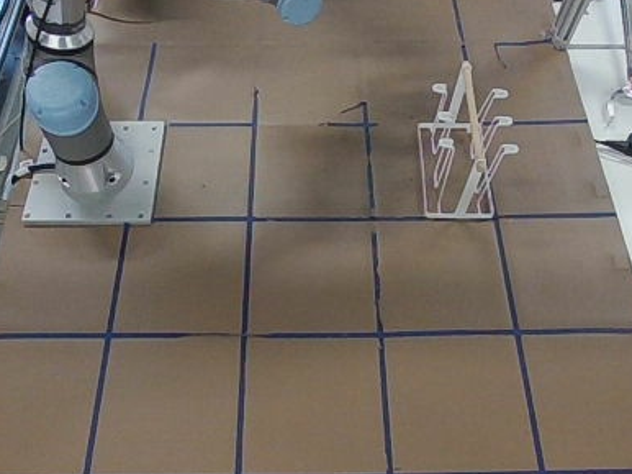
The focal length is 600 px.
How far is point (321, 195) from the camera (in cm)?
120.8
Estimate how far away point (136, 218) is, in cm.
117.7
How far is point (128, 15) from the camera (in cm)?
145.8
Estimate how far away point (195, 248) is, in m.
1.149
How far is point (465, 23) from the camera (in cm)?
144.7
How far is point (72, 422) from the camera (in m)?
0.990
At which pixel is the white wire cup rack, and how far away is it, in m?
(459, 164), 1.232 m
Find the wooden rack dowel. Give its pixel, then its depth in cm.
(478, 153), 102.1 cm
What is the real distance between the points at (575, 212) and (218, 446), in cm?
79.8
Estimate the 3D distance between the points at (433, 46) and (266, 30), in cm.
39.5
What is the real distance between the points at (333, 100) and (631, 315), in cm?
72.9
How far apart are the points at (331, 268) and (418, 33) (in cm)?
66.8
